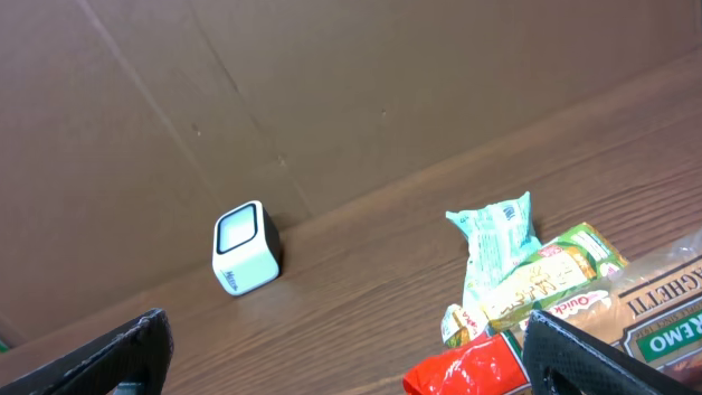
Is the surface at <35, 223> more in the foreground than the surface at <515, 253>? Reply YES or NO. Answer: NO.
Does the surface at <297, 203> fall at a range of less than 0.49 m from the camera? Reply YES or NO. Answer: NO.
Does the surface at <160, 24> fall at a range of less than 1 m from the camera? Reply YES or NO. Answer: YES.
Please verify whether the lens is less than 0.8 m from the surface at <574, 90>. Reply YES or NO. Answer: YES.
distance from camera to the surface at <134, 162>? I need it in m. Answer: Approx. 0.650 m.
Depth of the surface at <503, 142> from the viewer? I need it in m. Answer: Approx. 0.579 m.
Please estimate how far the surface at <574, 90> lies from the surface at <134, 162>. I need it in m. Answer: Approx. 0.761 m.
I want to know how far the surface at <35, 223> is from the surface at <297, 203>. I need it in m. Answer: Approx. 0.535 m.
